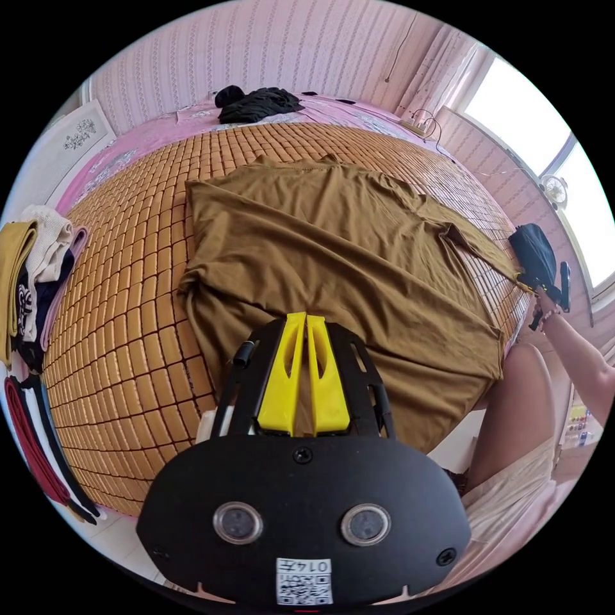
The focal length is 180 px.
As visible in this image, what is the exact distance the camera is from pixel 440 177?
0.412m

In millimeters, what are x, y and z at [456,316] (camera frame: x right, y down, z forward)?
(212, 5, 211)

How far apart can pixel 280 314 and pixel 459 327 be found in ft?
0.811

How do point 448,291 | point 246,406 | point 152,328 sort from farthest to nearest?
point 448,291 → point 152,328 → point 246,406

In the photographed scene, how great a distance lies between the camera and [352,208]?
24.7 cm

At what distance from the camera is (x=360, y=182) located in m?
0.281

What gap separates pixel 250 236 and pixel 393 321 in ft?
0.635

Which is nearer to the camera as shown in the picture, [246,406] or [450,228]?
[246,406]

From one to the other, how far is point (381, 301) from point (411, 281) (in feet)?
0.199

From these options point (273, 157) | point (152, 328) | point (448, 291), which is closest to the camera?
point (152, 328)

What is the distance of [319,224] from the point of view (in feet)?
0.727

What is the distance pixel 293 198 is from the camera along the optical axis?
23.3cm

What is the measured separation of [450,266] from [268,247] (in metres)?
0.289

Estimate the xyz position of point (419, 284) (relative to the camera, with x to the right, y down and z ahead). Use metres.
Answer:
(0.144, -0.037, 0.213)

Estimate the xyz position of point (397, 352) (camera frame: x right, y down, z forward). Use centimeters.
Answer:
(9.4, 4.4, 17.9)

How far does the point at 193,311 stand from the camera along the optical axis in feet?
0.497

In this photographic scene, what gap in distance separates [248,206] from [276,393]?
0.228 metres

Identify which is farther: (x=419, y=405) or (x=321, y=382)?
(x=419, y=405)

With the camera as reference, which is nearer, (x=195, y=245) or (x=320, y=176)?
(x=195, y=245)

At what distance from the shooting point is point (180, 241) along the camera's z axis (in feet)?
0.618

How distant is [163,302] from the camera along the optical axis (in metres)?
0.158

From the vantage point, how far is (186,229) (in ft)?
0.632

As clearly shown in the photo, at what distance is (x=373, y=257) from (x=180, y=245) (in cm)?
24.7
